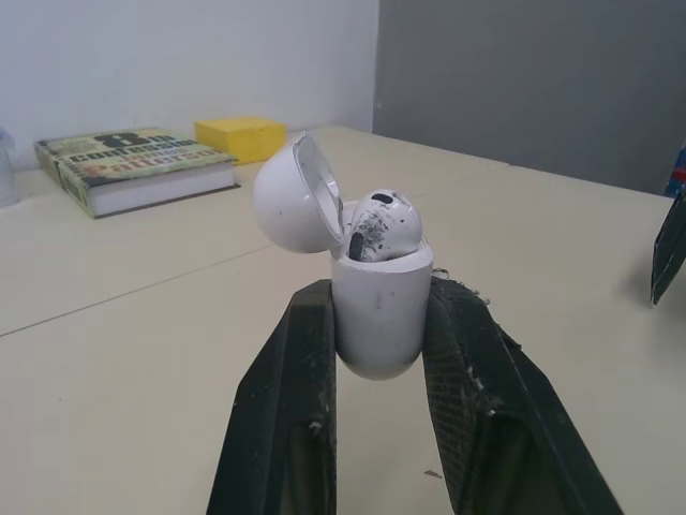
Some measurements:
(1) closer to camera: the surface at column 75, row 411 or the earbud case at pixel column 374, row 311?
Solution: The earbud case at pixel column 374, row 311.
(2) From where this photo was taken, how far away is the surface at column 196, row 161 (m)?
Solution: 0.458 m.
(3) Need depth of the surface at column 423, row 195 from the camera. Give it in m.
Solution: 0.484 m.
(4) Is the surface at column 429, row 358 nearer to the camera than the surface at column 16, row 206, or the other way round?
Solution: The surface at column 429, row 358.
